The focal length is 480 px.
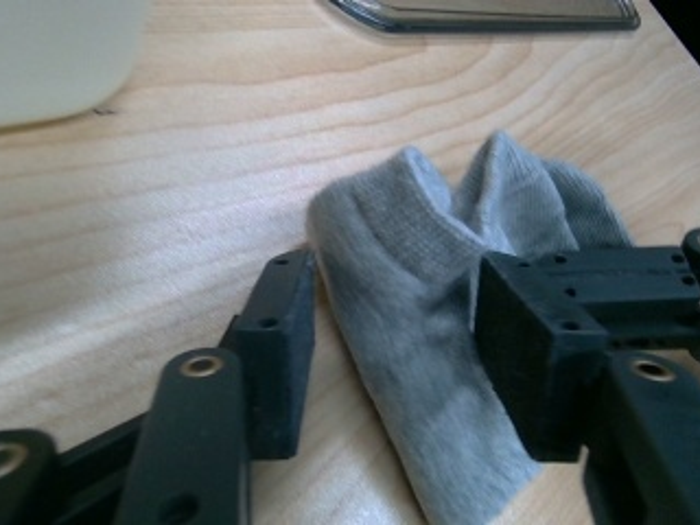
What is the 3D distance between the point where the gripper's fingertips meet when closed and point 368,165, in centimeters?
4.9

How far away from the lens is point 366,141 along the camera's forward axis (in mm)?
149

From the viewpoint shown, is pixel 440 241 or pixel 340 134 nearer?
pixel 440 241

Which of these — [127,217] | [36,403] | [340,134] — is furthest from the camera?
[340,134]

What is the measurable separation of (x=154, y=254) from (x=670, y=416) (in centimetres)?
9.4

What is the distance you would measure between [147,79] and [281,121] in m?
0.04

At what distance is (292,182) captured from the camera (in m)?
0.13

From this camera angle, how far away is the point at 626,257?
0.10m

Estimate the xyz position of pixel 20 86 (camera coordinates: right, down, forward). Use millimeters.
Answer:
(-60, -32, 85)

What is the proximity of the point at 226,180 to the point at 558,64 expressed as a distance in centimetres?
21.1

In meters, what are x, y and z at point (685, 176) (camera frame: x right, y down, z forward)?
(0.196, -0.050, 0.274)

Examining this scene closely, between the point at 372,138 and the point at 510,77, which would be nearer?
the point at 372,138

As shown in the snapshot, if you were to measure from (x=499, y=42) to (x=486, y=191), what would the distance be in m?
0.15

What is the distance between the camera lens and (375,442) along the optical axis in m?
0.11

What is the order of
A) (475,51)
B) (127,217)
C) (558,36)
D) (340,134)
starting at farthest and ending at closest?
(558,36), (475,51), (340,134), (127,217)

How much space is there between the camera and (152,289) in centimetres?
9.7

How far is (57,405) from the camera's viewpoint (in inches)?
3.20

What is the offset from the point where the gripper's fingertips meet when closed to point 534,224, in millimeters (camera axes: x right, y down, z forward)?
(36, -17, 4)

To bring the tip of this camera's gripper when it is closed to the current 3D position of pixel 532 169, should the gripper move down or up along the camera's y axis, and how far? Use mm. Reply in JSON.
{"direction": "up", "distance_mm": 30}

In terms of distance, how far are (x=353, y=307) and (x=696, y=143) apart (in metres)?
0.32

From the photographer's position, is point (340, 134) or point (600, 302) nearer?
point (600, 302)

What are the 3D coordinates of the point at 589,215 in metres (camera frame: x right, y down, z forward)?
(0.062, -0.012, 0.122)

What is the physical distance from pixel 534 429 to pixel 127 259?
0.272ft

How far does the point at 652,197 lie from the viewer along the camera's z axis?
239 mm

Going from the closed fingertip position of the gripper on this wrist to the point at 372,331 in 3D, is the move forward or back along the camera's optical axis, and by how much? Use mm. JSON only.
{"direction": "back", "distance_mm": 19}

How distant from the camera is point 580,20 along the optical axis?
0.29m

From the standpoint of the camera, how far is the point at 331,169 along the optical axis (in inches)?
5.38
